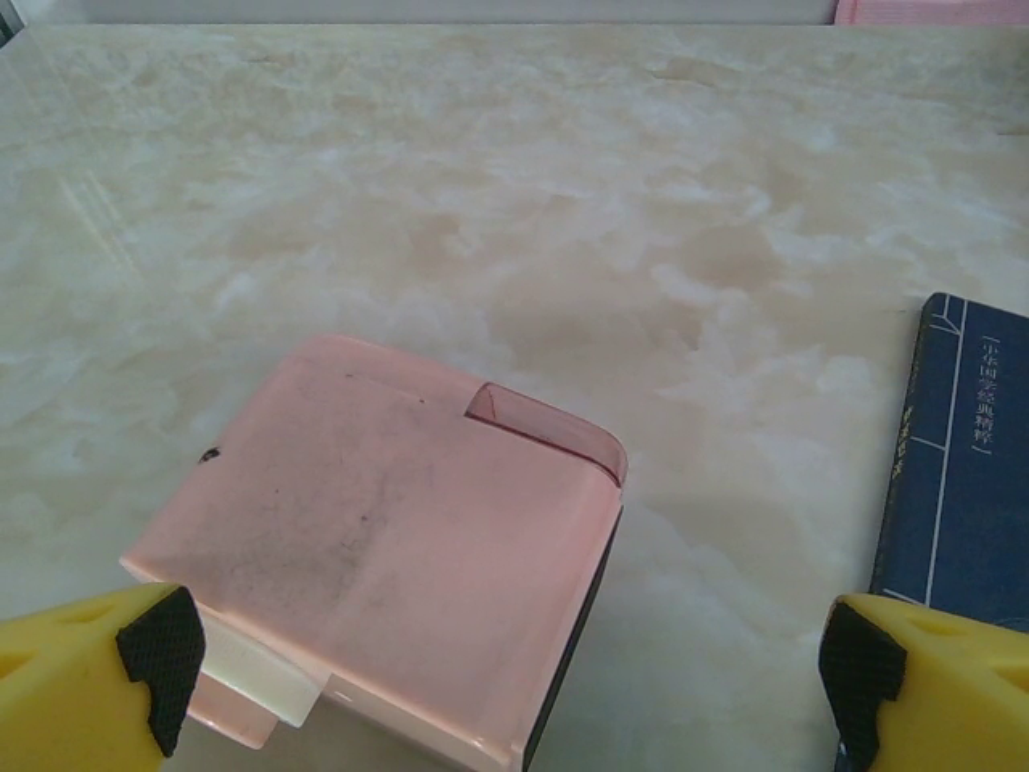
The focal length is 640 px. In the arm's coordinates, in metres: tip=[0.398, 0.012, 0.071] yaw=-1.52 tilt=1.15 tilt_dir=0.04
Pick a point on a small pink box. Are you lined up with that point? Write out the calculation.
Small pink box: at (388, 563)
Where the gripper would land if lowered vertically: (508, 630)
Offset right in the picture ≈ -0.019 m
Offset up in the picture ≈ 0.011 m
Picture right, in the arm's axes = (cos(yaw), sin(yaw)) = (cos(-1.52), sin(-1.52)) = (0.051, -0.999)
Picture up, in the arm's axes = (-sin(yaw), cos(yaw)) = (0.999, 0.051)
Move = offset right * picture right + offset up * picture up = -0.019 * (0.051, -0.999) + 0.011 * (0.999, 0.051) = (0.010, 0.020) m
Goal = tip + move = (0.398, 0.012) + (0.010, 0.020) = (0.408, 0.032) m
Distance to move = sqrt(0.010^2 + 0.020^2) = 0.022 m
Lined up (within 0.02 m)? 0.022 >= 0.02, so no
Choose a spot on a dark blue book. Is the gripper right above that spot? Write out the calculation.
Dark blue book: at (965, 467)
Where the gripper would land if lowered vertically: (508, 630)
Offset right in the picture ≈ 0.124 m
Offset up in the picture ≈ 0.061 m
Picture right, in the arm's axes = (cos(yaw), sin(yaw)) = (cos(-1.52), sin(-1.52)) = (0.051, -0.999)
Picture up, in the arm's axes = (-sin(yaw), cos(yaw)) = (0.999, 0.051)
Move = offset right * picture right + offset up * picture up = 0.124 * (0.051, -0.999) + 0.061 * (0.999, 0.051) = (0.067, -0.121) m
Goal = tip + move = (0.398, 0.012) + (0.067, -0.121) = (0.465, -0.109) m
Distance to move = sqrt(0.067^2 + (-0.121)^2) = 0.138 m
Lined up (within 0.02 m)? 0.138 >= 0.02, so no
